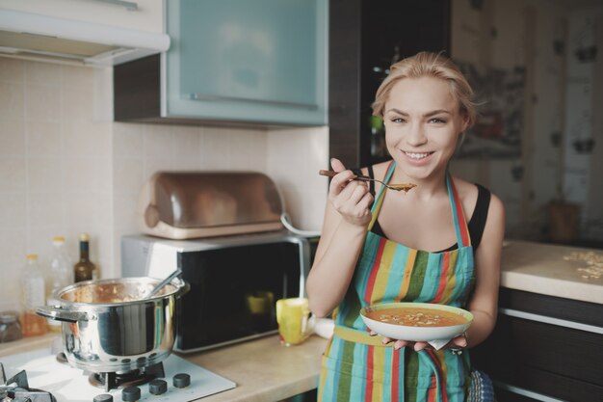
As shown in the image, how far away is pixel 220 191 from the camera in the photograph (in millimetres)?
1876

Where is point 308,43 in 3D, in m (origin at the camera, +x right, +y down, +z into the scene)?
(0.02, -0.52, 1.93)

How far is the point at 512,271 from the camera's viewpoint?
60.8 inches

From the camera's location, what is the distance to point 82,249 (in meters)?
1.75

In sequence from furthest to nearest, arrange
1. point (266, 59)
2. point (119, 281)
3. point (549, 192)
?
1. point (549, 192)
2. point (266, 59)
3. point (119, 281)

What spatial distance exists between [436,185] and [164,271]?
2.63 feet

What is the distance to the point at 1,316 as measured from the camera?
1644 millimetres

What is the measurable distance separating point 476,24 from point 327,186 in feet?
6.29

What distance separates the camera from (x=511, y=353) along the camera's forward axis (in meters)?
1.56

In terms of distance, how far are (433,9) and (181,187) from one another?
1.13 metres

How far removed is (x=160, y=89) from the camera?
158 cm

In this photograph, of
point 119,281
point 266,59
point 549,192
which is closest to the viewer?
point 119,281

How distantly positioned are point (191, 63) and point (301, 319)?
796 millimetres

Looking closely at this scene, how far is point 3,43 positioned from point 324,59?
38.4 inches

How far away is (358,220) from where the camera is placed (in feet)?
3.90

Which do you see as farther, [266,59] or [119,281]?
[266,59]

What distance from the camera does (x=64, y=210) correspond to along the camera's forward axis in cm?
180

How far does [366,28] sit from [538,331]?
1062 mm

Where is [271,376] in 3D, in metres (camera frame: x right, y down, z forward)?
(-0.08, 0.44, 1.47)

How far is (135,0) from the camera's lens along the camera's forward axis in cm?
147

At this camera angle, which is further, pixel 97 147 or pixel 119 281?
pixel 97 147

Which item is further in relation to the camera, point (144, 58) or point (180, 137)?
point (180, 137)

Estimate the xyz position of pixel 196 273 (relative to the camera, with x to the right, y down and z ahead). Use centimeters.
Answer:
(-29, 20, 160)
